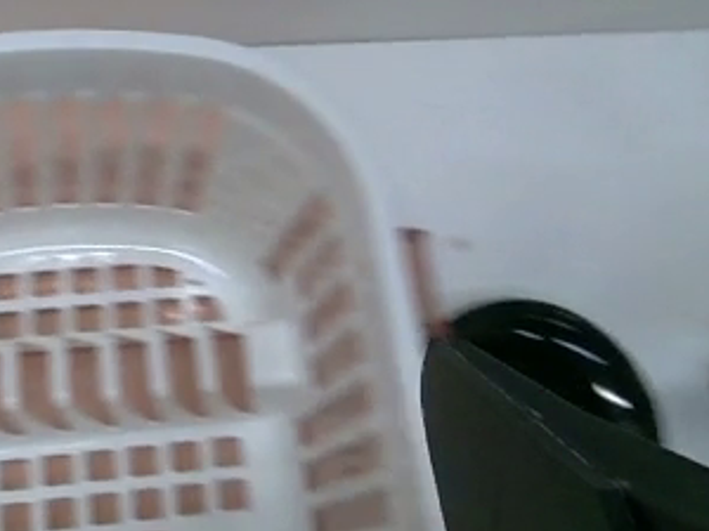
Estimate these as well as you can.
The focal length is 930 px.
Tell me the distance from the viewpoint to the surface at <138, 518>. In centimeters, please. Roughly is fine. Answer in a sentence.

Along the camera's viewing axis, the surface at <138, 518> is 46cm out.

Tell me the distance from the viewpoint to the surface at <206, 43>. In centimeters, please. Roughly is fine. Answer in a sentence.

Along the camera's viewing axis, the surface at <206, 43> is 39cm out.

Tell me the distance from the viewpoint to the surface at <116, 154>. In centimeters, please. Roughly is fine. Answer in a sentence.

Along the camera's viewing axis, the surface at <116, 154> is 45cm out.

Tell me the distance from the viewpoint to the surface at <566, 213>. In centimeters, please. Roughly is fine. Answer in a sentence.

Along the camera's viewing axis, the surface at <566, 213> is 61cm out.

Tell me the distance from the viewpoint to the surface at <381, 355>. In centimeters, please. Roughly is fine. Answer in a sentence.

Along the camera's viewing axis, the surface at <381, 355> is 37cm out.

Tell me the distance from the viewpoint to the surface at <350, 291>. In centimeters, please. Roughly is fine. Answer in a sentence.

Along the camera's viewing axis, the surface at <350, 291> is 40cm out.

